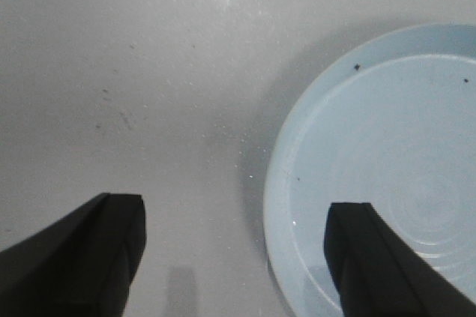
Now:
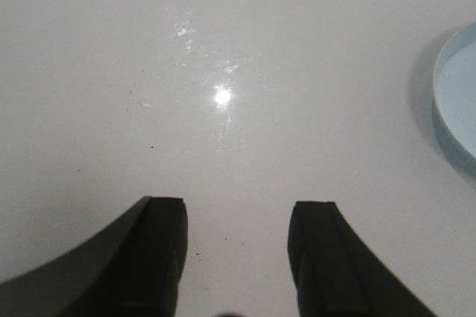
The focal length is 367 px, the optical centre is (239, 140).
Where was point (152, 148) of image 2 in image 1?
hidden
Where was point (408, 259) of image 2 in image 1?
out of view
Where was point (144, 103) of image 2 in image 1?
[135, 117]
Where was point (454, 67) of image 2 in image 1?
out of view
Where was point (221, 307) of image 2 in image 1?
out of view
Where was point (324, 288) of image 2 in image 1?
on the gripper
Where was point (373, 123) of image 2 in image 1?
out of view
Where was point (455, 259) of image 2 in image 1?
out of view
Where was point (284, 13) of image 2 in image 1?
out of view
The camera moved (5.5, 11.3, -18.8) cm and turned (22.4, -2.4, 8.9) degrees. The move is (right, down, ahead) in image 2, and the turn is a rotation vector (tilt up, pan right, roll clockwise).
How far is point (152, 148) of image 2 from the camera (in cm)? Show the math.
Match in image 1: hidden, so can't triangulate
Depth by eye ≈ 36.2 cm
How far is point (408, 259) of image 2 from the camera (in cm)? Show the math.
Match in image 1: out of view, so can't triangulate
Depth by eye ≈ 30.5 cm
